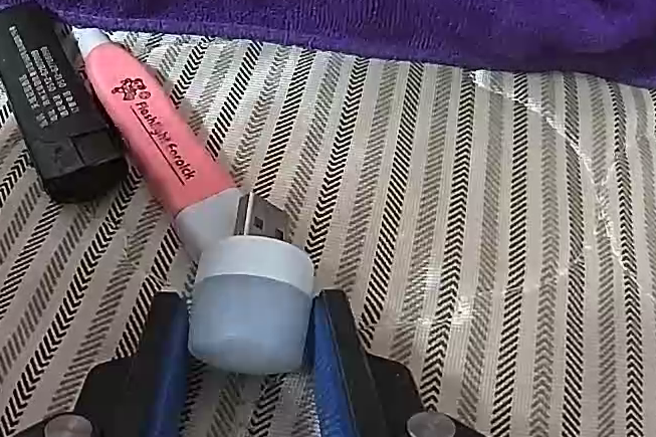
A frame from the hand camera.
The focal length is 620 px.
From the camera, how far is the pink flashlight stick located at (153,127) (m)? About 0.150m.
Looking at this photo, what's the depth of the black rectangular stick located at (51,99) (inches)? Around 6.2in.
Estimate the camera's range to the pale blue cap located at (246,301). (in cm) Close to 10.7cm.
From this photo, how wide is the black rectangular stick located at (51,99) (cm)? The black rectangular stick located at (51,99): about 2.1cm.
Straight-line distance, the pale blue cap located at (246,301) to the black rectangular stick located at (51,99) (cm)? About 8.3cm.
